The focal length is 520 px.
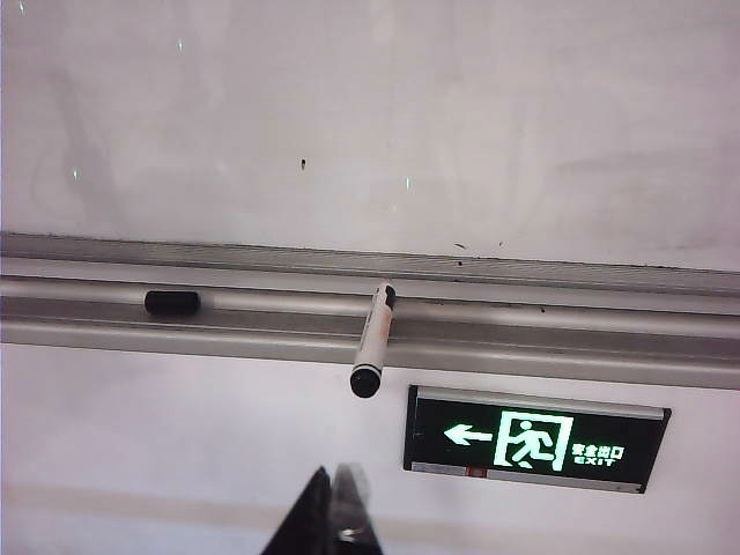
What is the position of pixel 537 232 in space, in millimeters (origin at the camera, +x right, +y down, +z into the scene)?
(105, -28, 343)

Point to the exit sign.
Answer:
[534,439]

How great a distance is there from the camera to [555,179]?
32.5cm

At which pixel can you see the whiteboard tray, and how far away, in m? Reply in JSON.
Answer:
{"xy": [555, 330], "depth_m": 0.346}

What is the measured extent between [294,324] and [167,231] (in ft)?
0.373

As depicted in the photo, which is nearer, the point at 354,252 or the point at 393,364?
the point at 393,364

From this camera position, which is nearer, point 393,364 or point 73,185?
point 393,364

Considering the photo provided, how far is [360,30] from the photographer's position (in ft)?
0.972

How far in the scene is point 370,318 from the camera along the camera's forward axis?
1.023 ft

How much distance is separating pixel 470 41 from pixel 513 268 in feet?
0.478

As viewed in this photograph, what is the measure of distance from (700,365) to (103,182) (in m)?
0.394

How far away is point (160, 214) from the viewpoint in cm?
36.4

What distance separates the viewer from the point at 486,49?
29.4 centimetres

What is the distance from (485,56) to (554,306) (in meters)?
0.170

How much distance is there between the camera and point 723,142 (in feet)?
1.001

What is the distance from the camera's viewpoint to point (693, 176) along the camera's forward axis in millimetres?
316

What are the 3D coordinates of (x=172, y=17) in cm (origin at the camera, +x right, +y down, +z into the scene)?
(-11.7, -14.8, 30.3)

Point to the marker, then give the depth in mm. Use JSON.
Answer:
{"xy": [372, 338], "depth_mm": 289}

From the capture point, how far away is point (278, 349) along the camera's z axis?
323 mm

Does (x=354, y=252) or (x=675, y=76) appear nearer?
(x=675, y=76)
